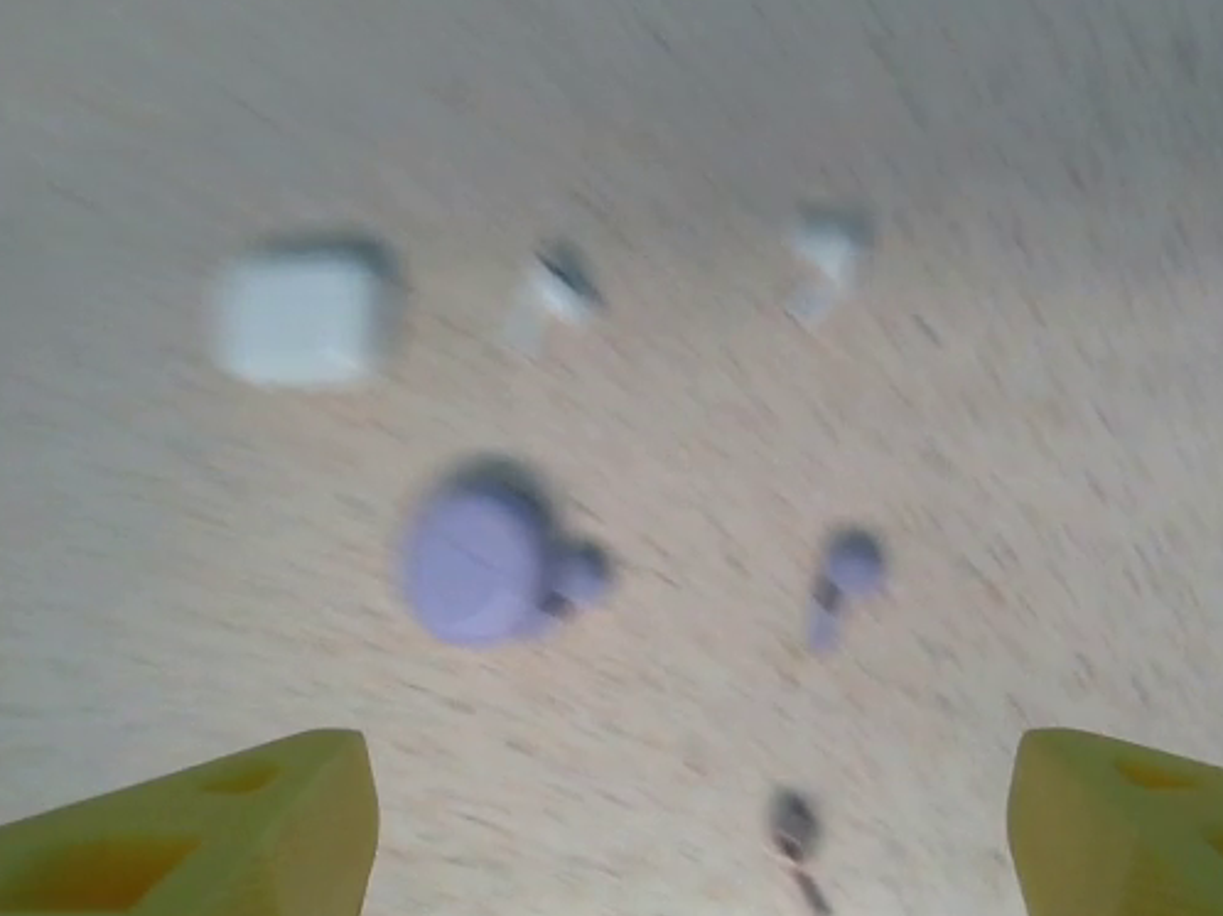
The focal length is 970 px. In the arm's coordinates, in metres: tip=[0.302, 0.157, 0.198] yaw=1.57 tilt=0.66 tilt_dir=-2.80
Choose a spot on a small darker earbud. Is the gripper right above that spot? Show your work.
Small darker earbud: pixel (796, 831)
Where the gripper would land: (858, 646)
Offset right in the image ~ -0.019 m
Offset up in the image ~ -0.051 m
Image right, in the arm's axes = (cos(yaw), sin(yaw)) = (cos(1.57), sin(1.57)) = (0.001, 1.000)
Image up, in the arm's axes = (-sin(yaw), cos(yaw)) = (-1.000, 0.001)
Move = offset right * image right + offset up * image up = -0.019 * (0.001, 1.000) + (-0.051) * (-1.000, 0.001) = (0.051, -0.019) m
Target = tip + move = (0.302, 0.157) + (0.051, -0.019) = (0.353, 0.138) m
Length of the move = sqrt(0.051**2 + (-0.019)**2) = 0.054 m
Lined up (within 0.02 m)? 0.054 >= 0.02, so no
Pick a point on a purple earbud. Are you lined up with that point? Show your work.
Purple earbud: pixel (843, 573)
Where the gripper would land: (858, 646)
Offset right in the image ~ -0.003 m
Offset up in the image ~ 0.020 m
Image right, in the arm's axes = (cos(yaw), sin(yaw)) = (cos(1.57), sin(1.57)) = (0.001, 1.000)
Image up, in the arm's axes = (-sin(yaw), cos(yaw)) = (-1.000, 0.001)
Move = offset right * image right + offset up * image up = -0.003 * (0.001, 1.000) + 0.020 * (-1.000, 0.001) = (-0.020, -0.003) m
Target = tip + move = (0.302, 0.157) + (-0.020, -0.003) = (0.282, 0.154) m
Length of the move = sqrt((-0.020)**2 + (-0.003)**2) = 0.02022 m
Lined up (within 0.02 m)? 0.02022 >= 0.02, so no
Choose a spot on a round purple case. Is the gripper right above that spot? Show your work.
Round purple case: pixel (480, 563)
Where the gripper would land: (858, 646)
Offset right in the image ~ -0.106 m
Offset up in the image ~ 0.024 m
Image right, in the arm's axes = (cos(yaw), sin(yaw)) = (cos(1.57), sin(1.57)) = (0.001, 1.000)
Image up, in the arm's axes = (-sin(yaw), cos(yaw)) = (-1.000, 0.001)
Move = offset right * image right + offset up * image up = -0.106 * (0.001, 1.000) + 0.024 * (-1.000, 0.001) = (-0.024, -0.106) m
Target = tip + move = (0.302, 0.157) + (-0.024, -0.106) = (0.278, 0.051) m
Length of the move = sqrt((-0.024)**2 + (-0.106)**2) = 0.109 m
Lined up (within 0.02 m)? 0.109 >= 0.02, so no
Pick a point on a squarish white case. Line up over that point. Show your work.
Squarish white case: pixel (308, 310)
Where the gripper would land: (858, 646)
Offset right in the image ~ -0.166 m
Offset up in the image ~ 0.104 m
Image right, in the arm's axes = (cos(yaw), sin(yaw)) = (cos(1.57), sin(1.57)) = (0.001, 1.000)
Image up, in the arm's axes = (-sin(yaw), cos(yaw)) = (-1.000, 0.001)
Move = offset right * image right + offset up * image up = -0.166 * (0.001, 1.000) + 0.104 * (-1.000, 0.001) = (-0.104, -0.166) m
Target = tip + move = (0.302, 0.157) + (-0.104, -0.166) = (0.198, -0.009) m
Length of the move = sqrt((-0.104)**2 + (-0.166)**2) = 0.196 m
Lined up before the move (within 0.02 m)? 0.196 >= 0.02, so no
